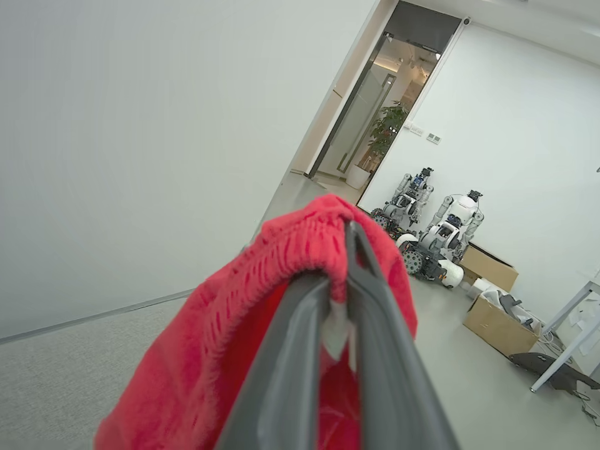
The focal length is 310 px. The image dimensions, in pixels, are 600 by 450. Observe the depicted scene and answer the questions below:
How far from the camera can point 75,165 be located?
0.564 meters

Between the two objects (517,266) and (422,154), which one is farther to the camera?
(422,154)

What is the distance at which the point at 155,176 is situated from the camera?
70.6 centimetres

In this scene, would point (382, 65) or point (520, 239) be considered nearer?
point (520, 239)

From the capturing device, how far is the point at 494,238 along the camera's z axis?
3.040 m

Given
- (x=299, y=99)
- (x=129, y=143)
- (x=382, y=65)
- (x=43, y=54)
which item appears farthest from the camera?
(x=382, y=65)

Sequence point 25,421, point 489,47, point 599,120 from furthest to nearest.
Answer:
point 489,47 > point 599,120 > point 25,421

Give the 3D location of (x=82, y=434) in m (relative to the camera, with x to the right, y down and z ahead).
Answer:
(-0.209, 0.202, 0.303)

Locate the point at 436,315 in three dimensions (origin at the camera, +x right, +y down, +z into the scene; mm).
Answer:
(1073, 707, 2316)

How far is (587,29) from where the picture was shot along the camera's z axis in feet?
7.036

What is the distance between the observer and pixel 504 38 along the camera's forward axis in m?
2.915

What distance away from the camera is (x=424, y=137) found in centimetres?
340.4

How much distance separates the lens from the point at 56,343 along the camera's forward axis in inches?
15.08

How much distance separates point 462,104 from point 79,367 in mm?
3799

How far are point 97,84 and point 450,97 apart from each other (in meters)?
3.619

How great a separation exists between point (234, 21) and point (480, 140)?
3.283 metres

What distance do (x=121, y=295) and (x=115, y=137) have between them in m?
0.440

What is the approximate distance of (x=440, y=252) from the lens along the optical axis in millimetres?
3002

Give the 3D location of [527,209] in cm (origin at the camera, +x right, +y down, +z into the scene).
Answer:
(228.7, -15.2, 283.7)

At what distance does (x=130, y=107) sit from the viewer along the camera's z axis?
0.578m

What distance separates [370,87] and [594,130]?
2.538 m

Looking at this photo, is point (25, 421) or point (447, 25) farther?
point (447, 25)

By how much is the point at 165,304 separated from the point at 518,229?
133.73 inches
